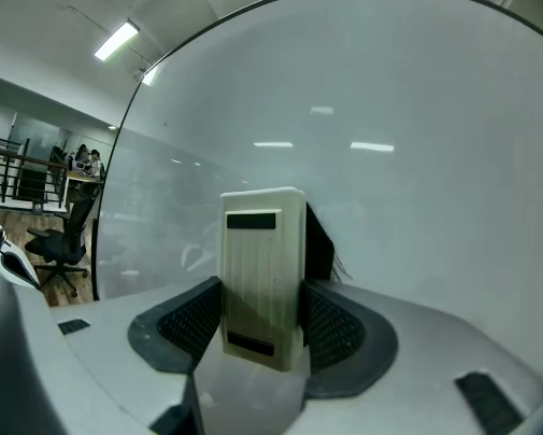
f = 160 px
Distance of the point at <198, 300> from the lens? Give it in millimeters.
73 millimetres

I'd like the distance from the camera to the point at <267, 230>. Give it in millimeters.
95 millimetres

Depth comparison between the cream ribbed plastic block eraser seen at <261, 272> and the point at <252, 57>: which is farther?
the point at <252, 57>

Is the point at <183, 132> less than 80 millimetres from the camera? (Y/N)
N

